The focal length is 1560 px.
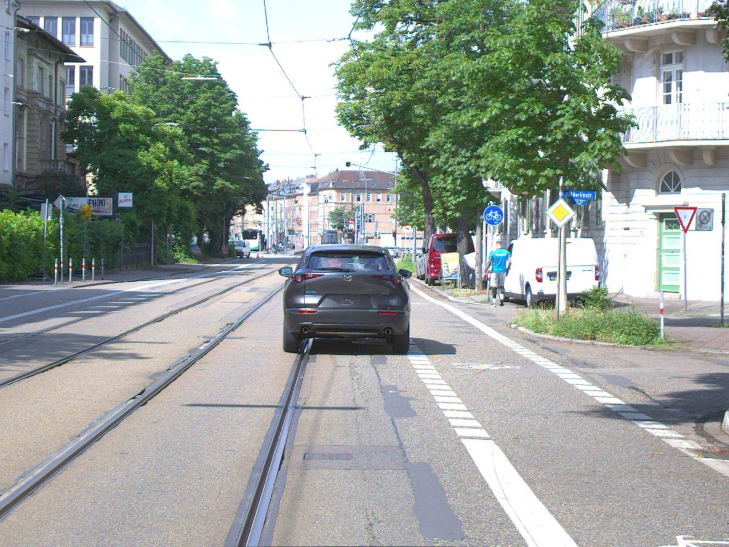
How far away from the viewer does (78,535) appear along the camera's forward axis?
323 inches

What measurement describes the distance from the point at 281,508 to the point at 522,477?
2146 mm

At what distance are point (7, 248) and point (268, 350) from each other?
31.0 meters

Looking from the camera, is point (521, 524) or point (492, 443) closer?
point (521, 524)

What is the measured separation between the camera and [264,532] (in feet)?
28.3

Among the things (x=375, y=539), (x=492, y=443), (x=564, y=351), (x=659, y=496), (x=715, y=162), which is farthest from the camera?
(x=715, y=162)

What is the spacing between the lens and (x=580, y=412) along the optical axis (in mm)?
15271

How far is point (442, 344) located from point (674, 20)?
22015 mm

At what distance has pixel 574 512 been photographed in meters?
9.25

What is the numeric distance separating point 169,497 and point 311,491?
0.96 meters

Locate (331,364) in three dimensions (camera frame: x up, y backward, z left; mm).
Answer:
(-1161, -20047, 420)

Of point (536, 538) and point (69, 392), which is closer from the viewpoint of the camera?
point (536, 538)

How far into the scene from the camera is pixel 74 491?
959 cm

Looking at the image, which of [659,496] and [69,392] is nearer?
[659,496]

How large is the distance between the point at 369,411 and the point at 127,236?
208 feet

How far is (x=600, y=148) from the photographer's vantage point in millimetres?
30671

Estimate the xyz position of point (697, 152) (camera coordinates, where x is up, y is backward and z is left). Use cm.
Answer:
(337, -4378, -933)

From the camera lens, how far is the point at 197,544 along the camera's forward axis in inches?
312

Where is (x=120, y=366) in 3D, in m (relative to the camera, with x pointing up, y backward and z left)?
(-1.13, -19.19, 3.00)

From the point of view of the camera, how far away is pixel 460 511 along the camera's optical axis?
355 inches

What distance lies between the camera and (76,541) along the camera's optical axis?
799 cm

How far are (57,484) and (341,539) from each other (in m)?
2.66

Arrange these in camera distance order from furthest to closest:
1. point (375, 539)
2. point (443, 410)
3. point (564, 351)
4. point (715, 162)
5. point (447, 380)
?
point (715, 162), point (564, 351), point (447, 380), point (443, 410), point (375, 539)
